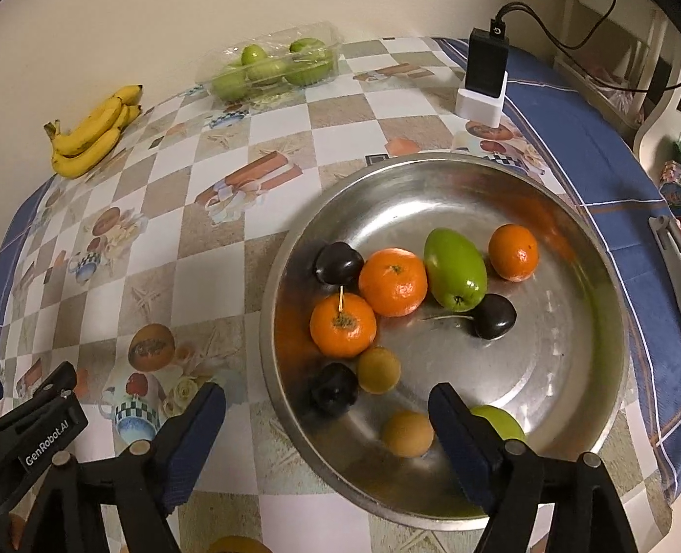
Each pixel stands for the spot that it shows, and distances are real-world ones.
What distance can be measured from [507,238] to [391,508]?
0.165m

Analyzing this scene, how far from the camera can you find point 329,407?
0.146 m

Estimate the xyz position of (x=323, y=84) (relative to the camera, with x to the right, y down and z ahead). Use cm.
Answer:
(-1.8, -24.3, 32.1)

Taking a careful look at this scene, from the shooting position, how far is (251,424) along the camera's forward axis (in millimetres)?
165

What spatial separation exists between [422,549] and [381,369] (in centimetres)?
11.4

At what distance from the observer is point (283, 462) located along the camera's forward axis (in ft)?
0.498

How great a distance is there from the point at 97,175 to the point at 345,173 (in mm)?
405

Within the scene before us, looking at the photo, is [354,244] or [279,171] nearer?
[354,244]

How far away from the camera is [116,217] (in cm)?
27.8

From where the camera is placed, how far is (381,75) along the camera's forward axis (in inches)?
12.52

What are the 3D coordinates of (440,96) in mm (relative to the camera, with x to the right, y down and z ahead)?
(115, -209, 286)

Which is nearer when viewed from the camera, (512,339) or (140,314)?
(512,339)

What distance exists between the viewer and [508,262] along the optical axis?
0.165m

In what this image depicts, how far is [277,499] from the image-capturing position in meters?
0.140

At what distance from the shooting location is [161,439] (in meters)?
0.066

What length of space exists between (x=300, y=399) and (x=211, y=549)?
0.131 metres

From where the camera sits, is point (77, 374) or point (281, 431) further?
point (77, 374)

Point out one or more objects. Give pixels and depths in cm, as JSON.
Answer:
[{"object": "steel bowl", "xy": [424, 165], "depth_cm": 19.9}, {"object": "green mango", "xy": [455, 270], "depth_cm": 15.5}]
